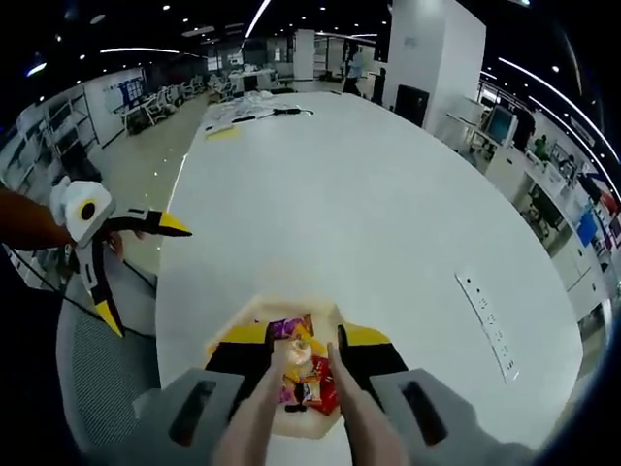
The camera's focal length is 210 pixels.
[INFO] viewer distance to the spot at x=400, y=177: 54.5 cm
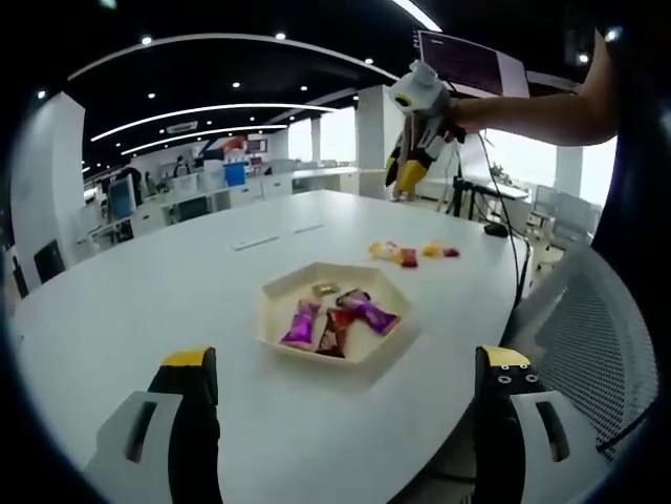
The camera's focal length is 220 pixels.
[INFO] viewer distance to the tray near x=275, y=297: 32.9 cm
